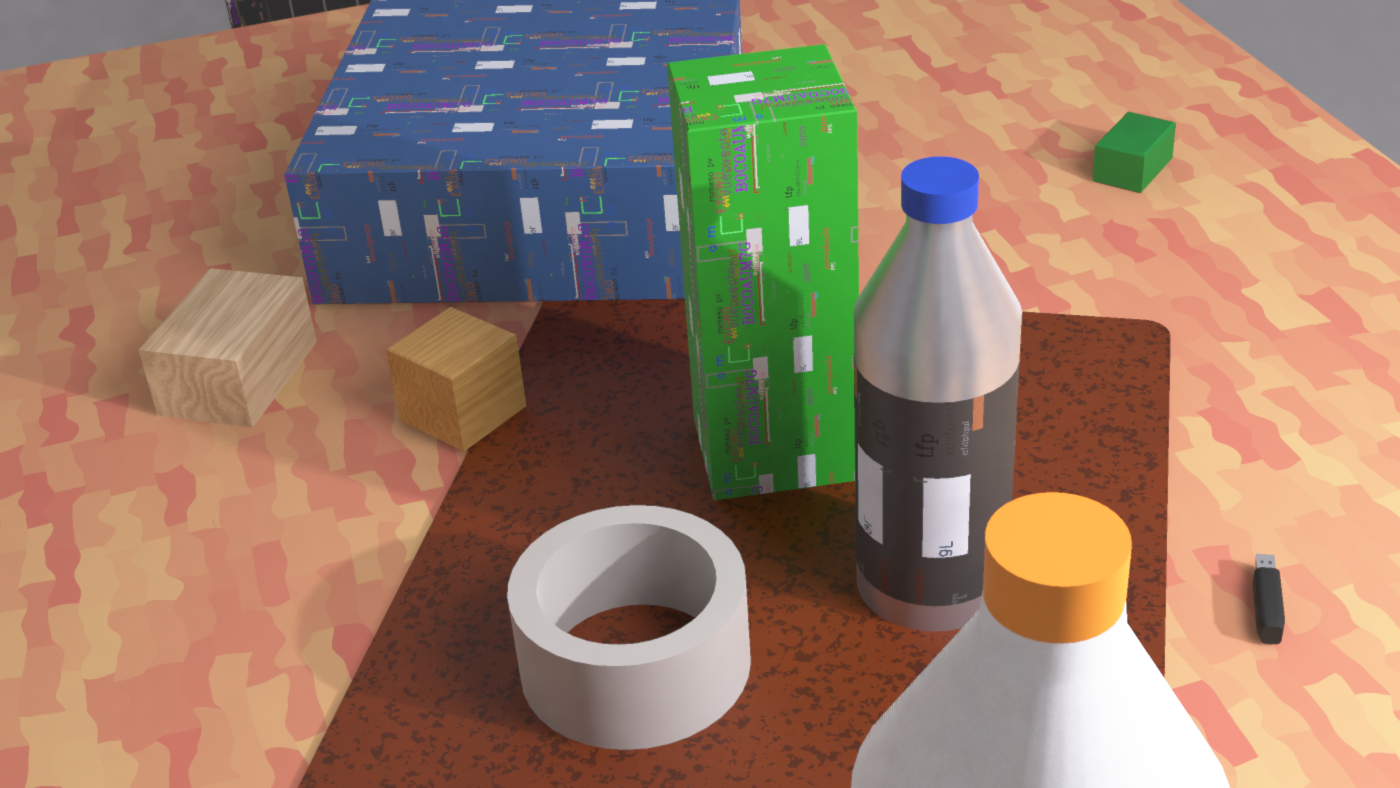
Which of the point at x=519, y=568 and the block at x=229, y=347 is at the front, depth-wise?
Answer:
point at x=519, y=568
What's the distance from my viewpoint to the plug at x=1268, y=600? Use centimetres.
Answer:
79.6
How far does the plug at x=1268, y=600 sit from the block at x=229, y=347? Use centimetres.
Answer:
52.5
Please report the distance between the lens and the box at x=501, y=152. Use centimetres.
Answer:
100.8
